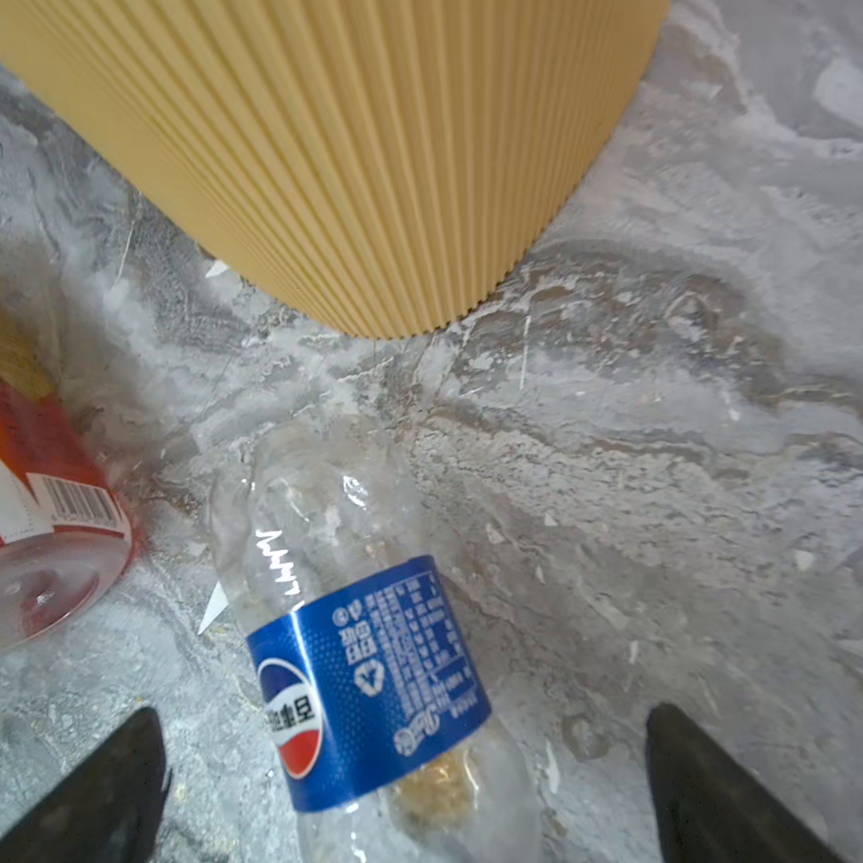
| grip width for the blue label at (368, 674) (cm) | 5.2 |
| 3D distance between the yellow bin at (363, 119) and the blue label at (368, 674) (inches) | 4.4 |
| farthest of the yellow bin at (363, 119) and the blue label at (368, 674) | blue label |
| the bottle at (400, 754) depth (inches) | 4.8 |
